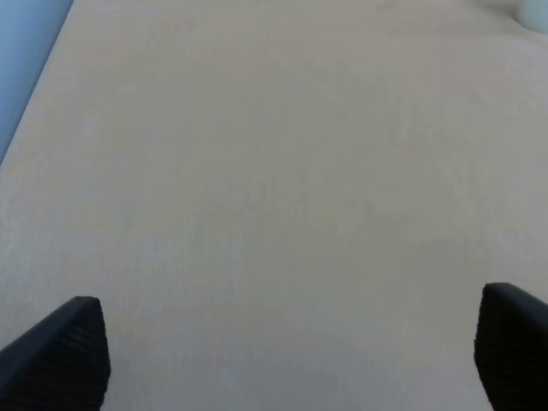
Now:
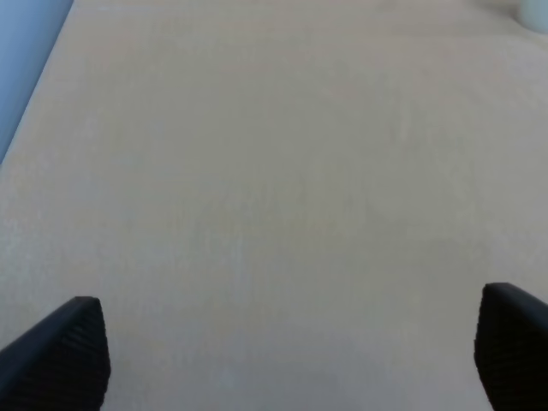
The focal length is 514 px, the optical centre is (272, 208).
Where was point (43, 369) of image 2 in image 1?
on the gripper
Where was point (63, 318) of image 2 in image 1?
on the gripper
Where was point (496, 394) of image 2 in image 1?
on the gripper
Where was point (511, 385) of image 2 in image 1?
on the gripper
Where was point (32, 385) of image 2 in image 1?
on the gripper
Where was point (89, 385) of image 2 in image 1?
on the gripper
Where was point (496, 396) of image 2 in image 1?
on the gripper
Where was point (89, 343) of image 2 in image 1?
on the gripper
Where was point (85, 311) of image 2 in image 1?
on the gripper
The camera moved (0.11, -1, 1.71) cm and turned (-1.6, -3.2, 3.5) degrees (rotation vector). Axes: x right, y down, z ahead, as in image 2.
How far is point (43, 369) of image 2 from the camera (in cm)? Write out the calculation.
Match in image 1: it moves with the camera, so can't triangulate
Depth by eye ≈ 9.3 cm
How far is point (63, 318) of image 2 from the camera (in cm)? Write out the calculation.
Match in image 1: it moves with the camera, so can't triangulate
Depth by eye ≈ 10.6 cm
